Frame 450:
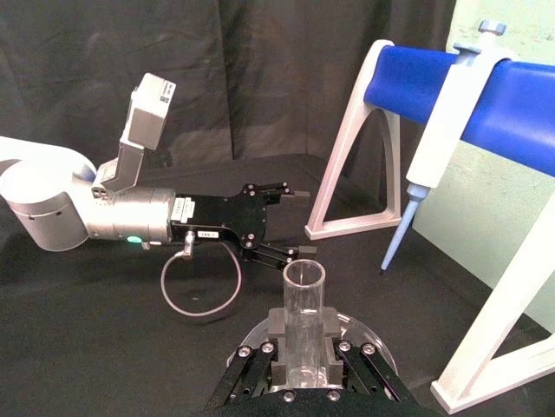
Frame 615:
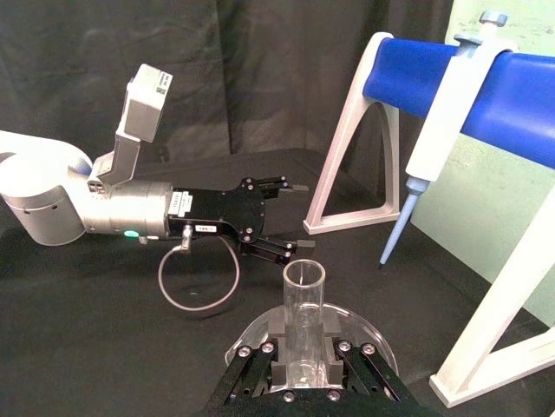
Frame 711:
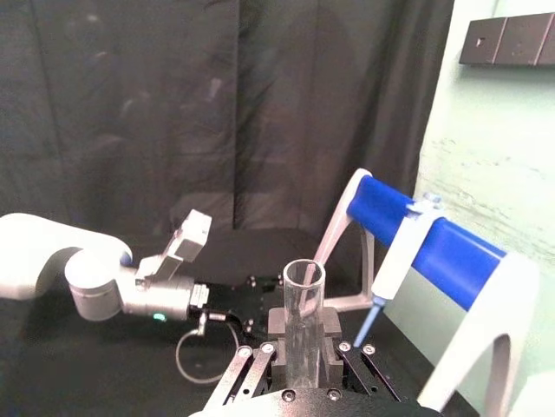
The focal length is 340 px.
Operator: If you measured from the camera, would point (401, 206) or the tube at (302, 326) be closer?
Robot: tube at (302, 326)
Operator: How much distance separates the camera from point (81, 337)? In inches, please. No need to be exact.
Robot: 20
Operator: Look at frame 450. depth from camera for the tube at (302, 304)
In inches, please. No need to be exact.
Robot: 5
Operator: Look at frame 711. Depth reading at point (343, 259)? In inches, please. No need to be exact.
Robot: 40
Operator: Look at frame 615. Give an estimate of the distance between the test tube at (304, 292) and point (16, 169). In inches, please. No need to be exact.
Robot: 12
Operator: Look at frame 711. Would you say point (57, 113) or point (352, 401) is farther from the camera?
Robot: point (57, 113)
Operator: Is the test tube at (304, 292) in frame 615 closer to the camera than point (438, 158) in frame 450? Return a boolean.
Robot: True
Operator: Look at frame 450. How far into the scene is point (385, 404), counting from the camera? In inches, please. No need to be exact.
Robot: 4
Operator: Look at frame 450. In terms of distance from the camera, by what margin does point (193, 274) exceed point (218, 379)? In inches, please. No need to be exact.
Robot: 5
